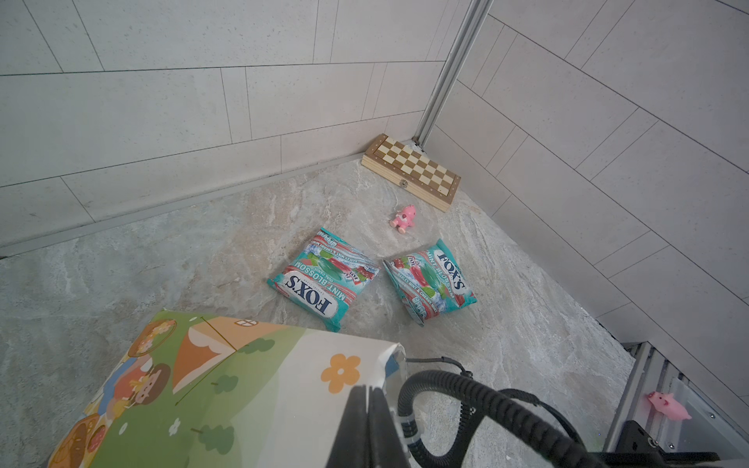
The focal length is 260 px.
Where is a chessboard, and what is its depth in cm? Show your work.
Location: (399, 163)
Edges: (369, 146), (454, 194)
Span in the image = √((454 − 369)² + (194 − 146)²) = 98 px
Real span ≈ 24.2 cm
Depth = focal length × real span ÷ span in the image = 260 × 24.2 ÷ 98 = 64.2 cm
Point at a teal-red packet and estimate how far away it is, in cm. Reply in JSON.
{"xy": [433, 288], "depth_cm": 46.6}
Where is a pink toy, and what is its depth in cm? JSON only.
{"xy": [667, 405], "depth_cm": 47.9}
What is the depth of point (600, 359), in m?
0.522
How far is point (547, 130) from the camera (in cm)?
58.2
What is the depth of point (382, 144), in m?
0.683
